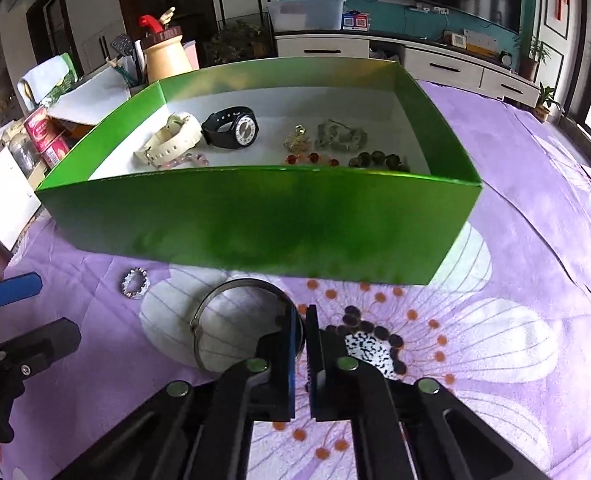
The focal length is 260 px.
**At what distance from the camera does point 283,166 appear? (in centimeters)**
8.7 cm, roughly.

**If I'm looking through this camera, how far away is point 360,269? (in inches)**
Roughly 5.0 in.

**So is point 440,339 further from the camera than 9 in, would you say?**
no

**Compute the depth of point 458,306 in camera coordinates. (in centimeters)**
Maybe 12.3 cm.

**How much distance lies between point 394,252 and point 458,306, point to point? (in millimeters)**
Around 58 mm.

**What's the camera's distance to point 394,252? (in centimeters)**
It's about 11.2 cm away.

